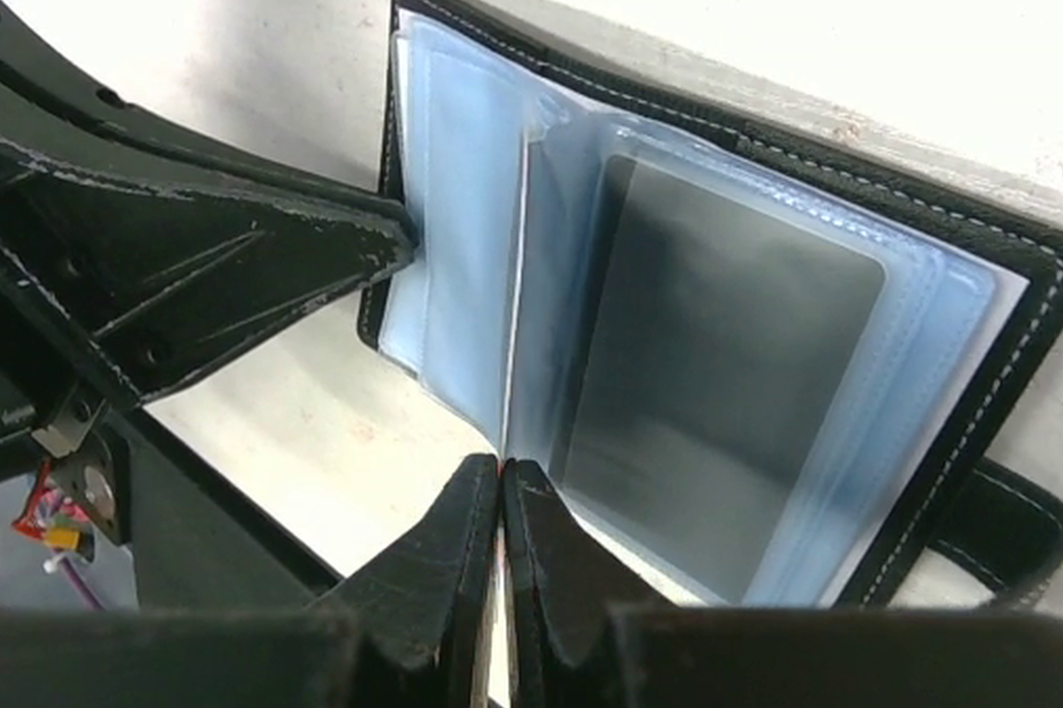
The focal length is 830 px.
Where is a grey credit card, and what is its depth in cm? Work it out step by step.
Location: (723, 314)
Opposite edges: (579, 332), (816, 436)
Size in pixels = √((816 − 579)² + (436 − 332)²) = 259 px
Physical size ≈ 5.5 cm
Depth = focal length × physical size ÷ size in pixels = 830 × 5.5 ÷ 259 = 17.6 cm
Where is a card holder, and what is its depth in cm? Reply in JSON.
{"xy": [761, 341], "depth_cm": 15.8}
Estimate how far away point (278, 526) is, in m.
0.334
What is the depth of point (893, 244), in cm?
13.7
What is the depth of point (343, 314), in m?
0.257
